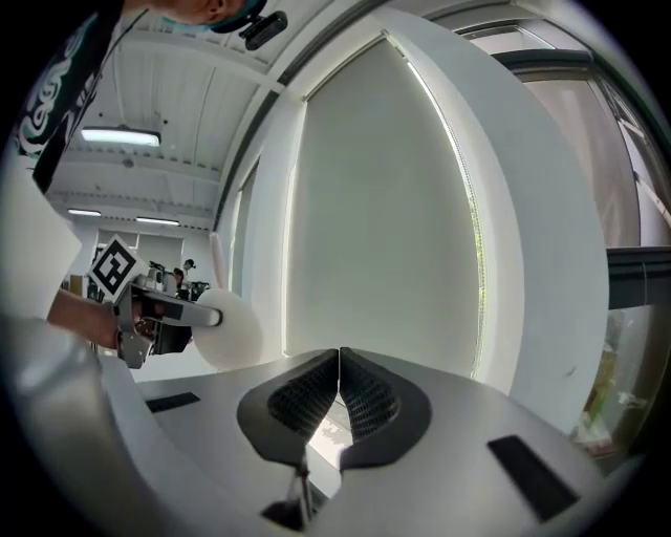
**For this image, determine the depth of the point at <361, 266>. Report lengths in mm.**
481 millimeters.

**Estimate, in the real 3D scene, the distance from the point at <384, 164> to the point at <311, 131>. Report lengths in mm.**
687 millimeters.

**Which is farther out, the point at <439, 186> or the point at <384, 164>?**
The point at <384, 164>.

